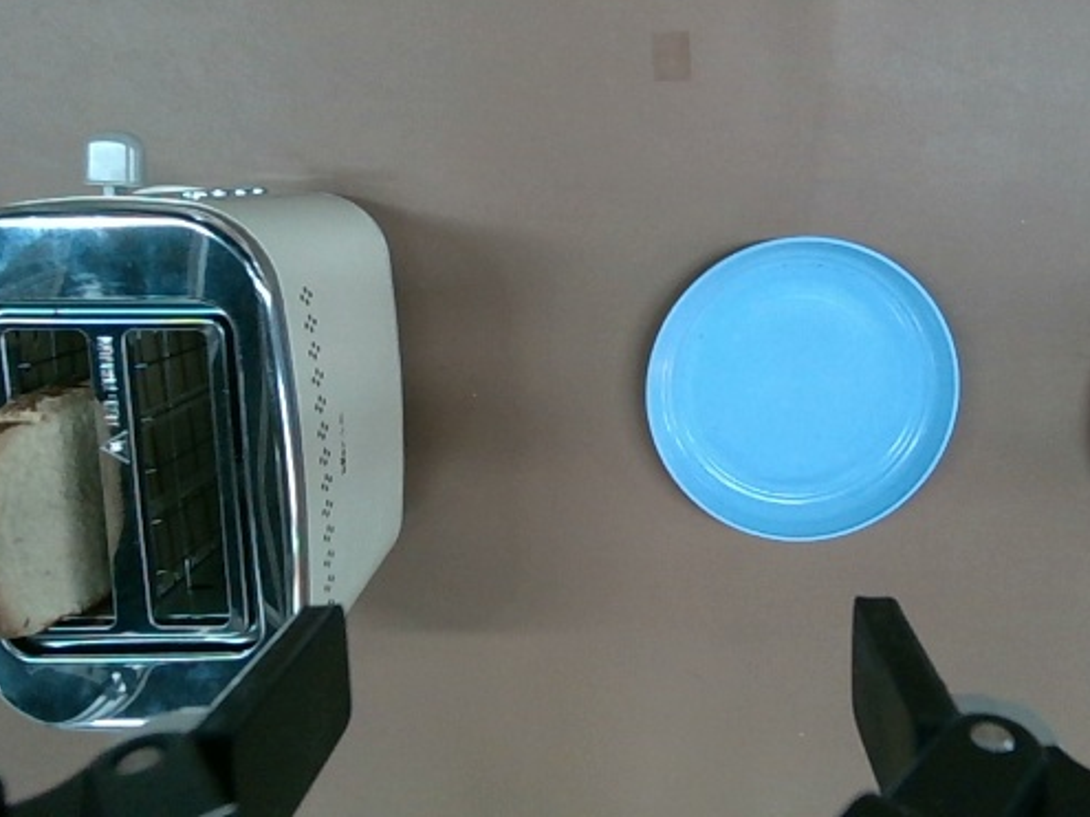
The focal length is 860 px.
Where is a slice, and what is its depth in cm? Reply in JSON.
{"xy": [38, 509], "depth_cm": 36.3}
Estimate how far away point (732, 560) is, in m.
0.579
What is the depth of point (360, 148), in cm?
53.3
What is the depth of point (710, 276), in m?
0.528
